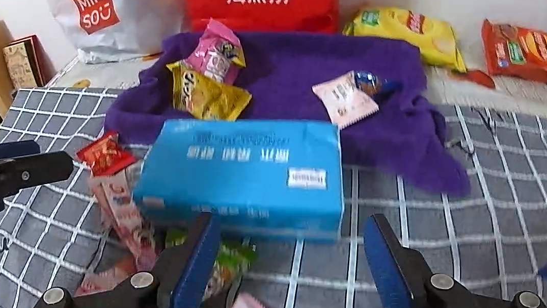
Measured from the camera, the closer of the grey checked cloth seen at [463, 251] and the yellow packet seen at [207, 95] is the grey checked cloth.
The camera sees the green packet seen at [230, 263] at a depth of 21cm.
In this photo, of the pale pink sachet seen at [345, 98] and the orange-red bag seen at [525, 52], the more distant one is the orange-red bag.
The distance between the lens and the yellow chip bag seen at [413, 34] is 42cm.
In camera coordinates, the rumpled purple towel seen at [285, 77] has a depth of 40cm.
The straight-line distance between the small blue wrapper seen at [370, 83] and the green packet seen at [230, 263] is 26cm.
